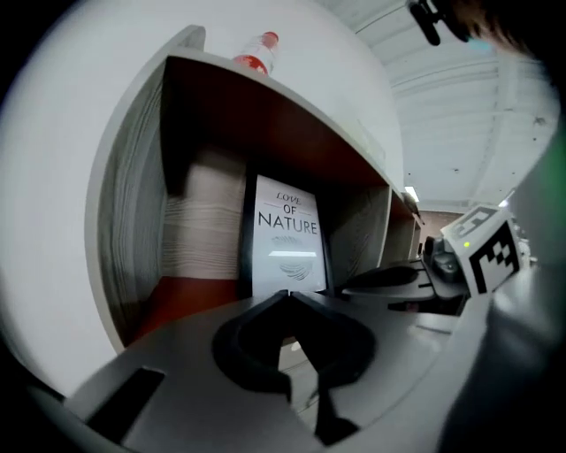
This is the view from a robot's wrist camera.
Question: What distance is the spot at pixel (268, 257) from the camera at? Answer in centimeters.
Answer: 16.4

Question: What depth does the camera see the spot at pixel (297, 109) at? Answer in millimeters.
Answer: 89

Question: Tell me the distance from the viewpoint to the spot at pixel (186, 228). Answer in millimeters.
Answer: 165

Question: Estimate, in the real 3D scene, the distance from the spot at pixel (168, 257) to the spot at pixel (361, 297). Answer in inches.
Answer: 10.0

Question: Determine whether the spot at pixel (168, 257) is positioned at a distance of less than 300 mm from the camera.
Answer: yep

